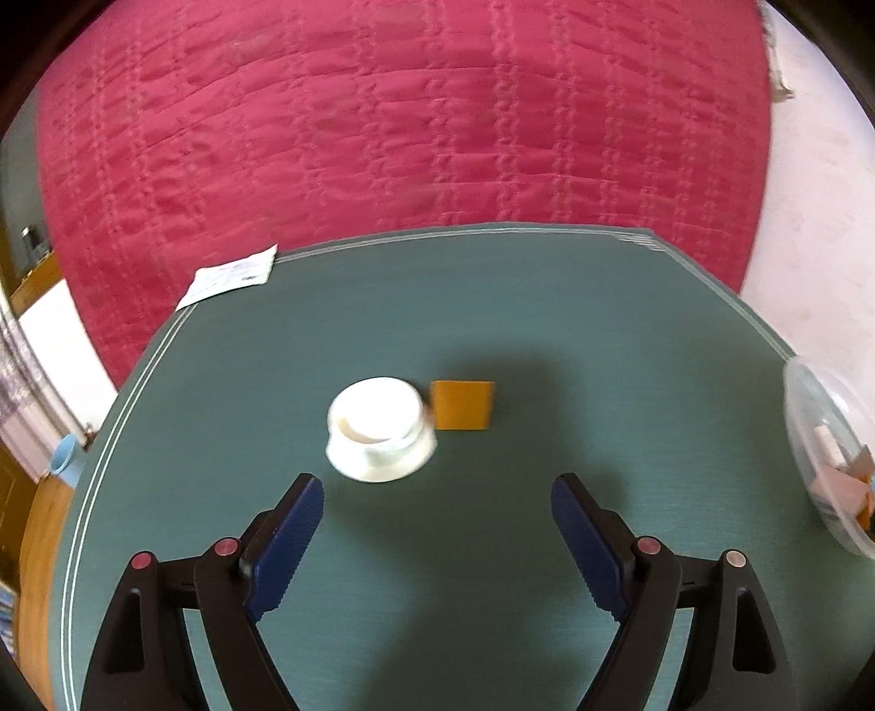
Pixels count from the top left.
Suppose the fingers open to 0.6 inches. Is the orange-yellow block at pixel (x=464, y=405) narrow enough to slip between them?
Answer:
nope
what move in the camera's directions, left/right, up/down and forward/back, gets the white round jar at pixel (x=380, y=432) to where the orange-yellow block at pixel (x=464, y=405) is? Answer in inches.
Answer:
1.7 inches right, 0.5 inches up, 0.5 inches forward
